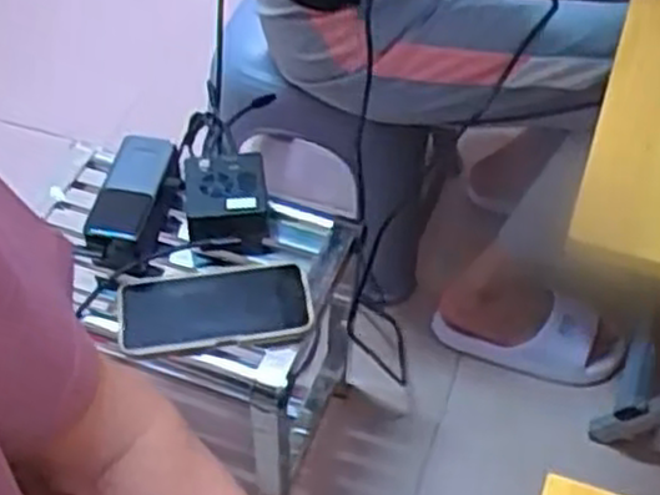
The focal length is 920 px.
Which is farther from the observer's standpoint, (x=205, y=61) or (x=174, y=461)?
(x=205, y=61)

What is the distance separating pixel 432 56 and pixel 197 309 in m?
0.312

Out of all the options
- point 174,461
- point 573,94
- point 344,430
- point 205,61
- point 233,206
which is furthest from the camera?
point 205,61

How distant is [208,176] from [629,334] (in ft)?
1.714

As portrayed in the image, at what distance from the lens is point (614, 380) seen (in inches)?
41.59

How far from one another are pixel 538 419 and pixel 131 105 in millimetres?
913

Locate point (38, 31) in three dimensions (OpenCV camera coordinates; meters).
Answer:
(-0.500, -0.369, 1.570)

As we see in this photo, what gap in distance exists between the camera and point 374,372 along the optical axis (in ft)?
3.465

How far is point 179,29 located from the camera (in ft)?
4.980

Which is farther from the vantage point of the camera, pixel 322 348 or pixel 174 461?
pixel 322 348

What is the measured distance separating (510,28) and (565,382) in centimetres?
43.3

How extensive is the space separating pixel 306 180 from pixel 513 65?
0.489 metres

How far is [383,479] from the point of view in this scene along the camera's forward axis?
1.002 meters

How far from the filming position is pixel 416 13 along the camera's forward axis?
32.84 inches

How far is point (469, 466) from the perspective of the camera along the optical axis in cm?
100.6

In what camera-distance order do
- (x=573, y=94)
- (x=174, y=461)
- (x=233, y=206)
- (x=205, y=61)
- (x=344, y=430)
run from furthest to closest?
1. (x=205, y=61)
2. (x=344, y=430)
3. (x=573, y=94)
4. (x=233, y=206)
5. (x=174, y=461)

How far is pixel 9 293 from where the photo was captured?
322 mm

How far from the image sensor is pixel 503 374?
1.086 meters

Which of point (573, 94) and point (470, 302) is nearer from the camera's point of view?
point (573, 94)

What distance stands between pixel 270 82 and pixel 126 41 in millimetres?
696

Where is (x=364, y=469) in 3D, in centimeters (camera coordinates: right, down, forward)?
(3.9, 24.4, 100.7)

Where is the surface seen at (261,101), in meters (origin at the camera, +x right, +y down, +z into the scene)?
(-0.068, -0.143, 0.910)

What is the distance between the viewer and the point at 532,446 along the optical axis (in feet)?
3.323
